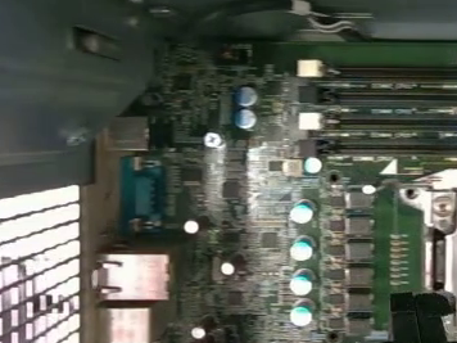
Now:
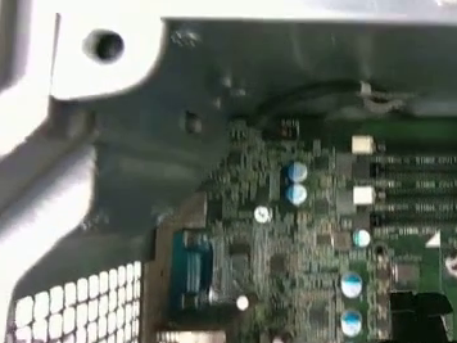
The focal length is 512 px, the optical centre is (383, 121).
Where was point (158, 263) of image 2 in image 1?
[101, 187]
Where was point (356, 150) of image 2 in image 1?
[303, 75]
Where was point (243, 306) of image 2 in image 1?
[192, 229]
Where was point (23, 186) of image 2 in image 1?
out of view
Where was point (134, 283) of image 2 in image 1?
[69, 206]
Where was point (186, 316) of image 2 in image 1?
[138, 239]
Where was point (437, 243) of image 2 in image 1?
[392, 171]
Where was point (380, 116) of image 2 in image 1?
[334, 39]
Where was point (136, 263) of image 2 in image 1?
[72, 187]
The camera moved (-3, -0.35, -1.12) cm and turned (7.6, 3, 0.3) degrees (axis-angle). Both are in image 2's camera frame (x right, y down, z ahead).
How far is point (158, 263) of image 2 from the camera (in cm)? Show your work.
In image 1: (101, 187)
Lens distortion: small
Without the rotation = (101, 187) rotated by (-7.6, -3, -0.3) degrees = (57, 263)
Disparity in x = 57 - 158 = -101 px
Pixels from centre = 57 - 383 = -326 px
Depth = (focal length * move right - pixels from centre * move ahead) / disparity = (512 * (-3) - (-326) * (-1.12)) / (-101) = (-1536 - 365.12) / (-101) = -1901.12 / (-101) = 18.8 cm
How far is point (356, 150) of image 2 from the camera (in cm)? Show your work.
In image 1: (303, 75)
Lens distortion: small
Without the rotation = (303, 75) rotated by (-7.6, -3, -0.3) degrees = (275, 143)
Disparity in x = 275 - 356 = -81 px
Pixels from centre = 275 - 383 = -108 px
Depth = (focal length * move right - pixels from centre * move ahead) / disparity = (512 * (-3) - (-108) * (-1.12)) / (-81) = (-1536 - 120.96) / (-81) = -1656.96 / (-81) = 20.5 cm
